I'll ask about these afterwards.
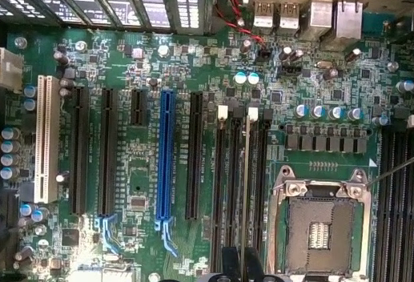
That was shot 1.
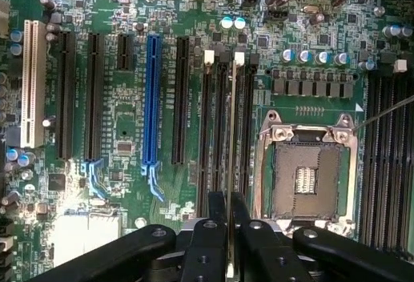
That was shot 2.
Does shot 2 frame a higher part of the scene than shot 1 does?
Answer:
no
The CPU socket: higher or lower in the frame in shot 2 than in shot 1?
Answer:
higher
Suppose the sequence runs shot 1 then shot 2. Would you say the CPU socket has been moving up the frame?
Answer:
yes
